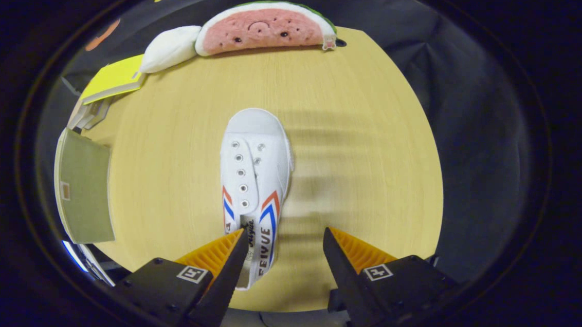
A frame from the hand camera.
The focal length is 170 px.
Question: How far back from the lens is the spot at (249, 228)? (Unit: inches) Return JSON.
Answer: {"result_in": 6.3}

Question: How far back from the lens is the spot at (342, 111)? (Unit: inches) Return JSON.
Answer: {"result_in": 9.8}

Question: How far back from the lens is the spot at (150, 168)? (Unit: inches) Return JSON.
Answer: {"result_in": 8.5}

